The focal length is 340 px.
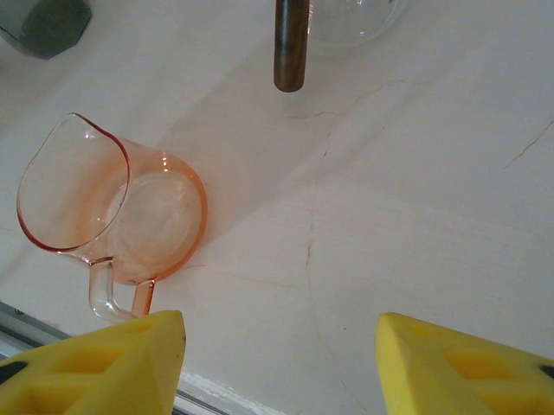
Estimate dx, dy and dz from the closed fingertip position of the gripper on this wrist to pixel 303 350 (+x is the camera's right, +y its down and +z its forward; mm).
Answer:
(17, 61, 130)

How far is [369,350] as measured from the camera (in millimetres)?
216

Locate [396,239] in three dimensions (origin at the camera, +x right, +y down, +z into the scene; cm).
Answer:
(8.2, 2.2, 23.0)

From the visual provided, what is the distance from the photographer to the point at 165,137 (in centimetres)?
29.2

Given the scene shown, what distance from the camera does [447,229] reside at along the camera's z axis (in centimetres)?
22.5

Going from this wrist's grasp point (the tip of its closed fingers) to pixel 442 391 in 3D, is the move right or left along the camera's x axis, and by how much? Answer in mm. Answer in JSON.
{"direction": "right", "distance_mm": 28}

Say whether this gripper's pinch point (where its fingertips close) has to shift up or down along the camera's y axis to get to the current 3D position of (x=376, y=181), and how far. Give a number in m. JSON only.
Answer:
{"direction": "up", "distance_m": 0.052}

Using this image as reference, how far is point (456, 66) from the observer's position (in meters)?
0.253

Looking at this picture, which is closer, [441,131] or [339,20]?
[441,131]

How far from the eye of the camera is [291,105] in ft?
0.900

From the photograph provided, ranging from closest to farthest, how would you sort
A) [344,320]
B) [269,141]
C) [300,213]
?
1. [344,320]
2. [300,213]
3. [269,141]

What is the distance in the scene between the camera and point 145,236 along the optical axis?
269 mm

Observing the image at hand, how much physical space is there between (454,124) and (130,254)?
24.9 centimetres

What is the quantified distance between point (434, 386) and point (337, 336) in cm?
16.9

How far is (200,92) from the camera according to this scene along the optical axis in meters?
0.297

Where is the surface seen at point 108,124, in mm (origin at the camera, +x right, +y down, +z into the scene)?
(-152, -76, 309)

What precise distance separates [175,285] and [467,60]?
0.908 feet

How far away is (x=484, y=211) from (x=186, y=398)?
9.35 inches

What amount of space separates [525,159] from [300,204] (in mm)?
154

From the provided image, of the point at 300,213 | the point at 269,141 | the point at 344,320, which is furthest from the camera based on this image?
the point at 269,141

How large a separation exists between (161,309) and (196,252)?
49 millimetres

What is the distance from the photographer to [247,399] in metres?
0.224

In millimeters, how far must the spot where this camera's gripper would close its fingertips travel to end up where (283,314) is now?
144

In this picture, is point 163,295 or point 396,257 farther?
point 163,295

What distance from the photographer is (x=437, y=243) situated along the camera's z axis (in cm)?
22.4

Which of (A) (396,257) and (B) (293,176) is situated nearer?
(A) (396,257)

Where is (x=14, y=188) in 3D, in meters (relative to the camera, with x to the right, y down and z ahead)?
(-0.242, -0.017, 0.312)
